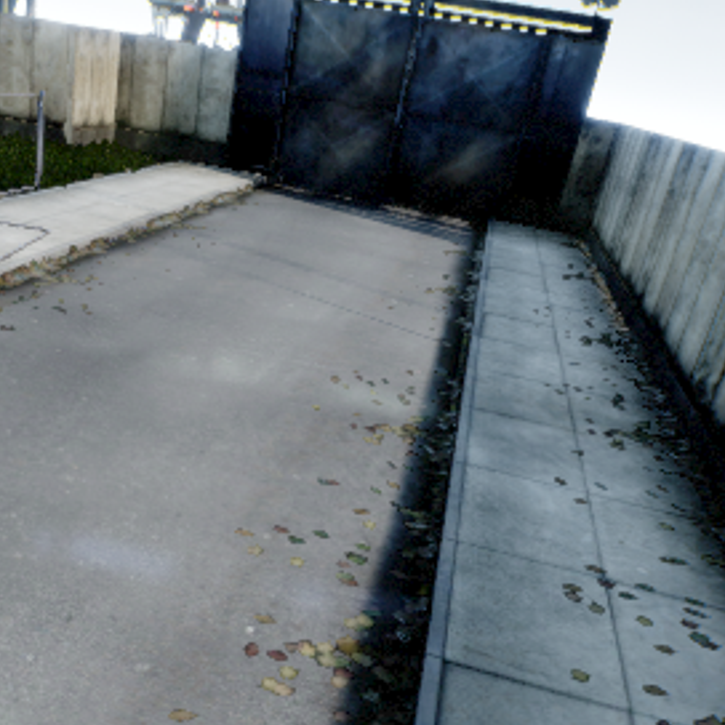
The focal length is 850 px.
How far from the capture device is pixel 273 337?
1352 centimetres

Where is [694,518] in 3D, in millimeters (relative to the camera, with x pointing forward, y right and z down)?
(9548, 3522, 1736)

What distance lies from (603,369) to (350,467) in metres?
6.43

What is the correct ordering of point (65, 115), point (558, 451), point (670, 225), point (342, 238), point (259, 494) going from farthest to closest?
point (65, 115) → point (342, 238) → point (670, 225) → point (558, 451) → point (259, 494)

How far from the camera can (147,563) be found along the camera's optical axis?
6.87 m

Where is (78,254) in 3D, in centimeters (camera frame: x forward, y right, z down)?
(1604, -545, -201)

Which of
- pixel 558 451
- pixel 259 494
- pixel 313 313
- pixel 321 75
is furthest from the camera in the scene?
pixel 321 75

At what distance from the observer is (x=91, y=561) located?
6735 mm

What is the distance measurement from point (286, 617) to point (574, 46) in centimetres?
2480

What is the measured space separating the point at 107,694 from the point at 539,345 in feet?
36.9

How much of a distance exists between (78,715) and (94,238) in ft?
43.2

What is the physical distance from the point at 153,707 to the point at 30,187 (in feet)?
55.2

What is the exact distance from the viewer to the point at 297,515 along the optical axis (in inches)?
323

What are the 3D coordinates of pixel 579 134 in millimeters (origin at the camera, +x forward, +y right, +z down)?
(28284, 6457, -6796)

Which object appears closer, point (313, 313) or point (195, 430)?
point (195, 430)

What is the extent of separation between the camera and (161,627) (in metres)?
6.11

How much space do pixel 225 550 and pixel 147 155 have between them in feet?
82.1

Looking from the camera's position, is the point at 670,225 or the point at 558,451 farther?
the point at 670,225

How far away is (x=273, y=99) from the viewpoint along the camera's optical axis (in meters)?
29.2

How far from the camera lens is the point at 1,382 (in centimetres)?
980

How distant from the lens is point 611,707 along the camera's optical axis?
6076 mm

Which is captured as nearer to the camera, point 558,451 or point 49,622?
point 49,622

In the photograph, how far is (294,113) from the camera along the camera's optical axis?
96.4 feet
